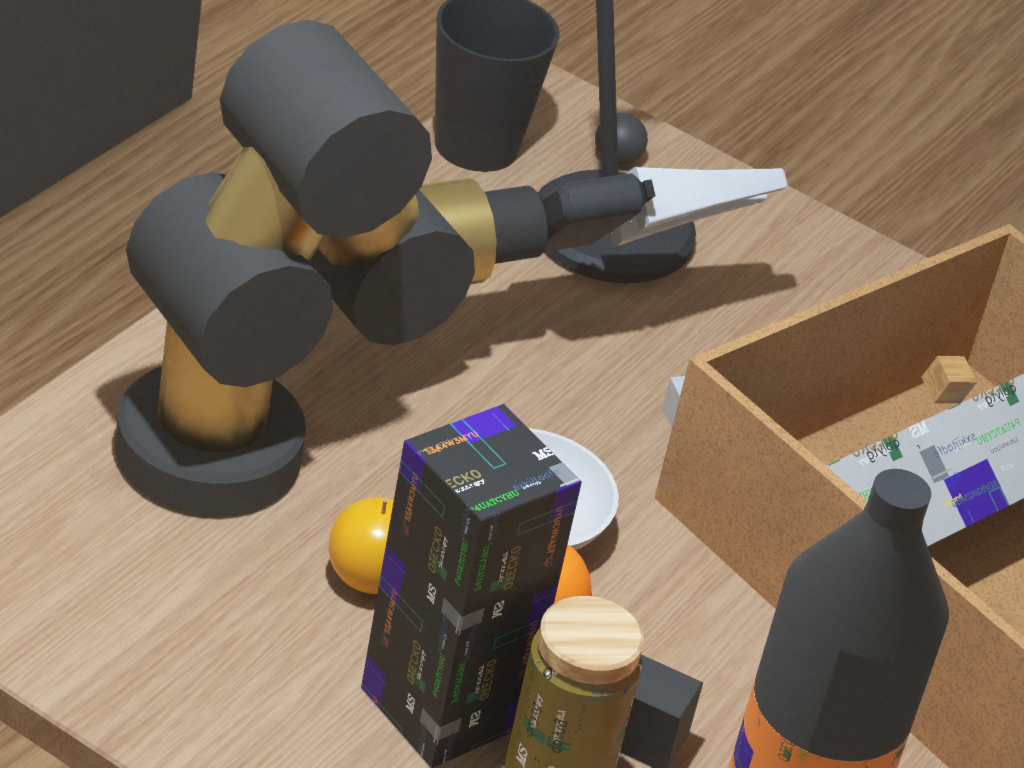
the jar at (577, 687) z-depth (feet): 5.4
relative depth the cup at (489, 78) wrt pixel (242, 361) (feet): 1.1
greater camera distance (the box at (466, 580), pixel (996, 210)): pixel (996, 210)
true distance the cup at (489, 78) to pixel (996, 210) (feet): 5.6
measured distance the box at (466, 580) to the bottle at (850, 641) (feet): 0.8
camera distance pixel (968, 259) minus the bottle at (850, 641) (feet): 1.6
